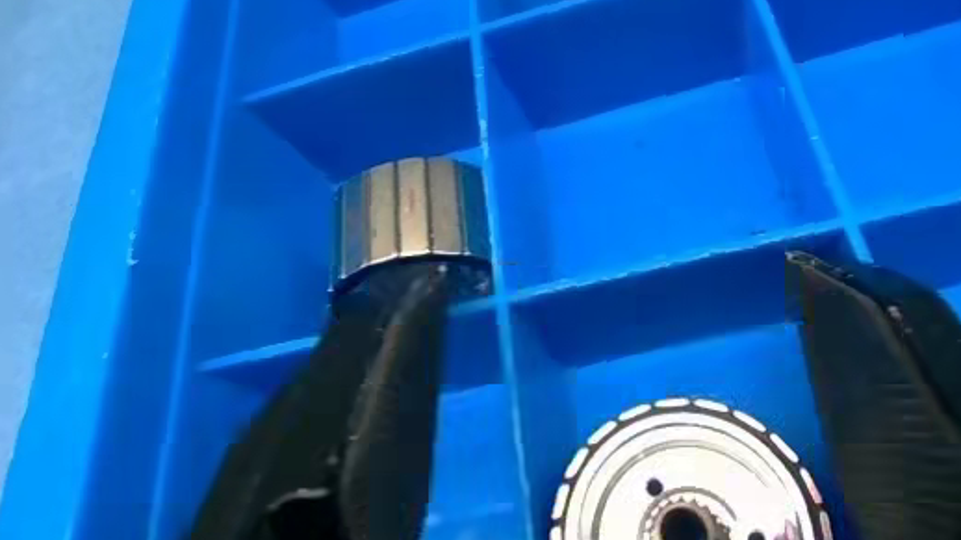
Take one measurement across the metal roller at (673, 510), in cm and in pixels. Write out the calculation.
Actual span ≈ 3.8 cm
Edge pixels: (553, 510), (824, 510)
Span in pixels = 824 - 553 = 271 px
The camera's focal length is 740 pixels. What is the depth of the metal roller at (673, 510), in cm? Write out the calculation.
Distance = focal length × actual span / span in pixels = 740 × 3.8 / 271 = 10.4 cm
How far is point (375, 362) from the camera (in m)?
0.074
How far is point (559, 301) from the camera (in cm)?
12.1
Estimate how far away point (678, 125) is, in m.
0.168
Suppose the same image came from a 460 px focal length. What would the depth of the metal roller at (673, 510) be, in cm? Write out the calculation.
Distance = focal length × actual span / span in pixels = 460 × 3.8 / 271 = 6.5 cm
